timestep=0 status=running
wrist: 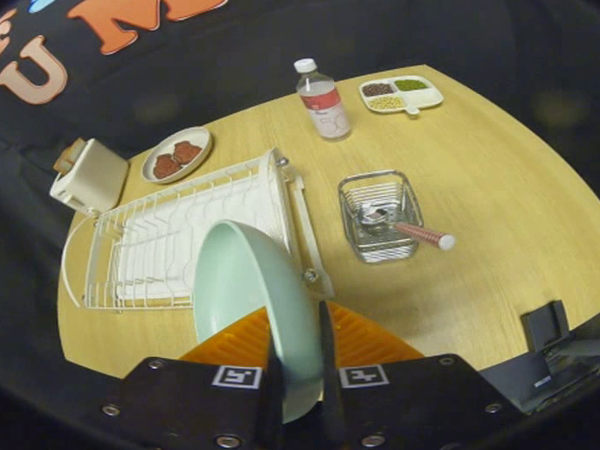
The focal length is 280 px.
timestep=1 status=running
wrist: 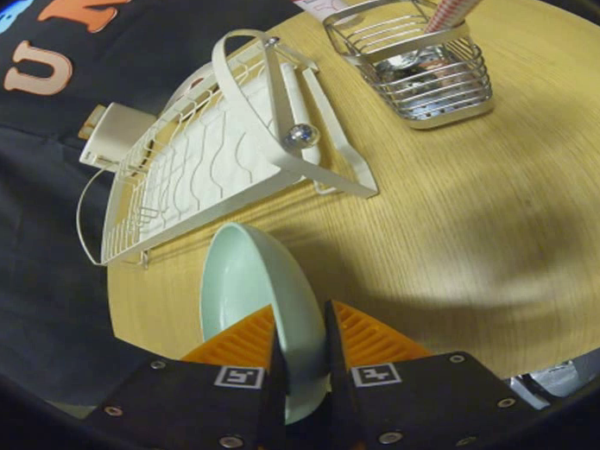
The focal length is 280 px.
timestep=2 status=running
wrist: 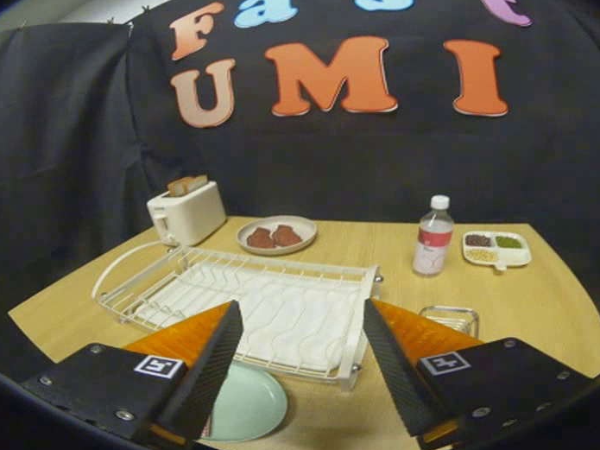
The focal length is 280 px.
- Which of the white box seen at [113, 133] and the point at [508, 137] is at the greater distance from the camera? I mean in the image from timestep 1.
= white box seen at [113, 133]
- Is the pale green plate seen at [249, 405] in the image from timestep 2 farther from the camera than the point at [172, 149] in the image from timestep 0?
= no
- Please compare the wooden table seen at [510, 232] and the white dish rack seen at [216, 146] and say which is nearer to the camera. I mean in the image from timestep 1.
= wooden table
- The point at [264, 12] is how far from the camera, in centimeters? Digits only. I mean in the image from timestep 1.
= 48.1
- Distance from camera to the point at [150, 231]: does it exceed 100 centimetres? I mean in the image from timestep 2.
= no
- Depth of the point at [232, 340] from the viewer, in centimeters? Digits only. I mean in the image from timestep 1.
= 10.6
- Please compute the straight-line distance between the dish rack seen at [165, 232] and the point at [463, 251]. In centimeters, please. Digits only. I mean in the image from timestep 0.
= 49.7
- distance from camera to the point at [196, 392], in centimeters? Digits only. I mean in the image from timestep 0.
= 6.6
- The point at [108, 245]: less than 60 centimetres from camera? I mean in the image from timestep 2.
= no
